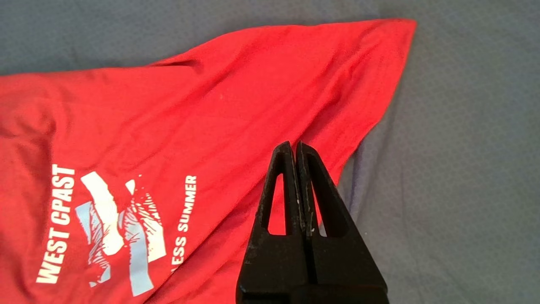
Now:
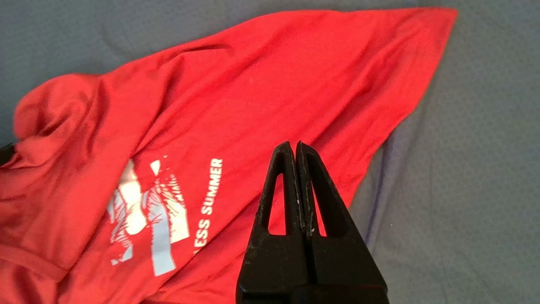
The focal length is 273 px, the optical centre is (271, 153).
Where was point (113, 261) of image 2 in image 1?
[91, 284]
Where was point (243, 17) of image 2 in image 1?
[211, 34]
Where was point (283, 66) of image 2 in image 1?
[251, 81]
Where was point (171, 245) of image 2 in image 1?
[149, 264]
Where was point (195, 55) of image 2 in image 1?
[163, 73]
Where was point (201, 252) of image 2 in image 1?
[178, 270]
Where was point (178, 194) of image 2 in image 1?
[154, 212]
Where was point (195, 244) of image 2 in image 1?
[173, 262]
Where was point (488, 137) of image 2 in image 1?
[455, 142]
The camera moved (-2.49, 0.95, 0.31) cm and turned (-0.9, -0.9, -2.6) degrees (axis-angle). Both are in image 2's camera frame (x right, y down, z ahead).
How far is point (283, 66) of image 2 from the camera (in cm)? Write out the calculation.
In image 1: (251, 81)
Lens distortion: small
Without the rotation = (251, 81) rotated by (0.9, 0.9, 2.6) degrees = (259, 76)
Disparity in x = 259 - 283 = -24 px
Pixels from centre = 259 - 271 = -12 px
Depth = (focal length · move right - pixels from centre · move ahead) / disparity = (273 · (-2.49) - (-12) · 0.31) / (-24) = (-679.77 - (-3.72)) / (-24) = -676.05 / (-24) = 28.2 cm
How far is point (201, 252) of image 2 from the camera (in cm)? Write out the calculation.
In image 1: (178, 270)
Lens distortion: small
Without the rotation = (178, 270) rotated by (0.9, 0.9, 2.6) degrees = (178, 260)
Disparity in x = 178 - 201 = -23 px
Pixels from centre = 178 - 271 = -93 px
Depth = (focal length · move right - pixels from centre · move ahead) / disparity = (273 · (-2.49) - (-93) · 0.31) / (-23) = (-679.77 - (-28.83)) / (-23) = -650.94 / (-23) = 28.3 cm
